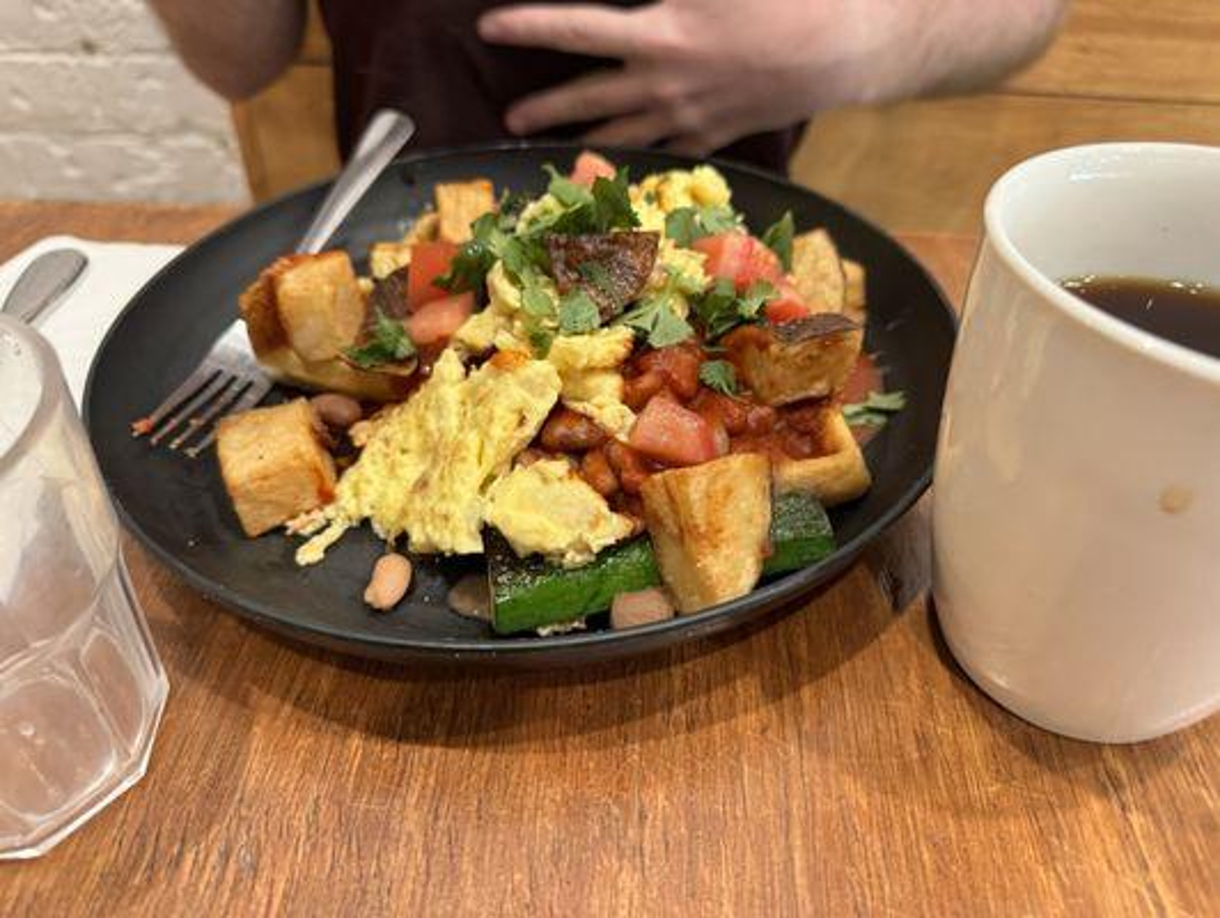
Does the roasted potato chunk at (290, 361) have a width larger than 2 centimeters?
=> Yes
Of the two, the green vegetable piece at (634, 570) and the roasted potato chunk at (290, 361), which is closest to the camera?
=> green vegetable piece
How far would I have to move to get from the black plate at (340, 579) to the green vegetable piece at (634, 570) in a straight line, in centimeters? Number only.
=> 8.1
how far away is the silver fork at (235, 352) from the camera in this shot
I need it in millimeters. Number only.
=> 498
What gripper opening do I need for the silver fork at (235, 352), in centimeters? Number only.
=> 2.4
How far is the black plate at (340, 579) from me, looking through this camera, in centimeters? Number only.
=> 42.3
